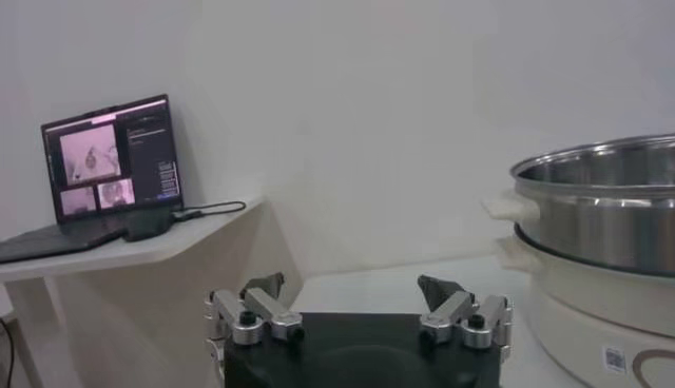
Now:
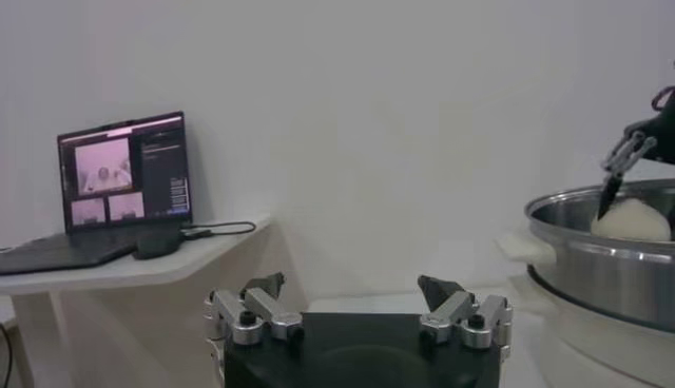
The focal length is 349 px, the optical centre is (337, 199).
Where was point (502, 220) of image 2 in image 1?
[492, 188]
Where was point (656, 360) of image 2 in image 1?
[637, 303]
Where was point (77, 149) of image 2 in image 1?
[62, 138]
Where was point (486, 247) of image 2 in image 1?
[478, 215]
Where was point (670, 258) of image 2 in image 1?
[650, 202]
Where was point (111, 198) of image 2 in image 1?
[100, 186]
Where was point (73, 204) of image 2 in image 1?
[62, 193]
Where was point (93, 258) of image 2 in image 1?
[83, 242]
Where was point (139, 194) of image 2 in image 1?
[128, 181]
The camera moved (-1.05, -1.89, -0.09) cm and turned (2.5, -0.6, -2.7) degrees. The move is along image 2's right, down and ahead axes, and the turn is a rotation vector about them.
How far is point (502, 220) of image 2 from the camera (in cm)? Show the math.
Match in image 1: (492, 188)
Lens distortion: small
Corrected for the turn = (492, 188) rotated by (-2.5, 0.6, 2.7) degrees = (496, 211)
Disparity in y = 211 - 220 = -9 px, too small to triangulate
Estimated depth ≈ 68.6 cm
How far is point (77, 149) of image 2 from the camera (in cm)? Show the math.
Match in image 1: (62, 138)
Lens distortion: small
Corrected for the turn = (62, 138) rotated by (-2.5, 0.6, 2.7) degrees = (73, 141)
Disparity in y = 141 - 149 = -8 px, too small to triangulate
Estimated depth ≈ 84.9 cm
